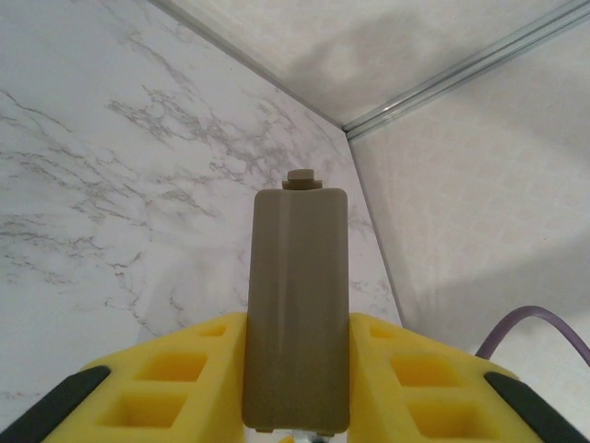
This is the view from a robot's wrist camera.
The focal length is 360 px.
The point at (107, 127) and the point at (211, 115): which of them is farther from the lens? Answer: the point at (211, 115)
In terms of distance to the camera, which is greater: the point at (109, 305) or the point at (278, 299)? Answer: the point at (109, 305)
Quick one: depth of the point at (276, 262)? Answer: 8.6 cm
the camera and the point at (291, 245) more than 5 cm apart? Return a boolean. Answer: true
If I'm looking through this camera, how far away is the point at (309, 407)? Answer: 7.6 cm
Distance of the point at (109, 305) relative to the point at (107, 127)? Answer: 15.3 cm
